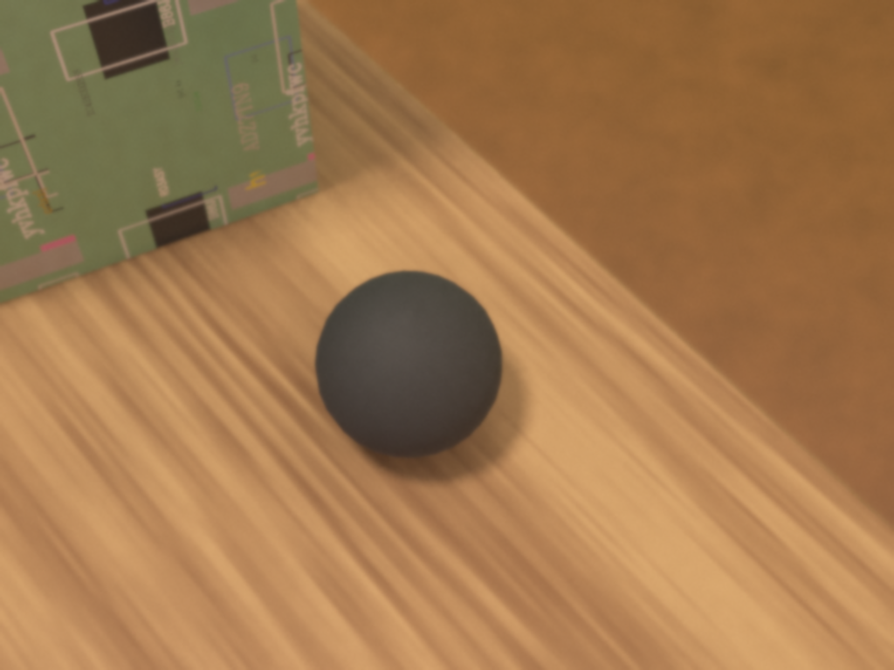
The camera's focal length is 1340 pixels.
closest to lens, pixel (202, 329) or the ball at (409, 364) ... the ball at (409, 364)
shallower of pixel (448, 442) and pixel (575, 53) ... pixel (448, 442)
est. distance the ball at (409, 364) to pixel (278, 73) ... 0.082 m
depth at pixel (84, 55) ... 0.290 m
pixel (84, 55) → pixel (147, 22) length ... 0.016 m
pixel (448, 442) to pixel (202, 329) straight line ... 0.078 m
